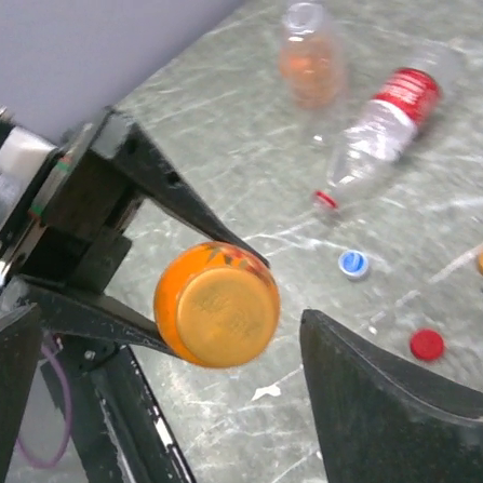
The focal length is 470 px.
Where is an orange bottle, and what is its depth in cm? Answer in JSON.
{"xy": [217, 296], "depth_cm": 20.1}
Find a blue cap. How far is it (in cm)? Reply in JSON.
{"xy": [351, 262], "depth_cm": 52.2}
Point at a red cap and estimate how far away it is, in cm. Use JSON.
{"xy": [428, 345], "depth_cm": 47.1}
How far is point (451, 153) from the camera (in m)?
0.53
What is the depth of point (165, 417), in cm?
56.0
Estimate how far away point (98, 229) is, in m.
0.25
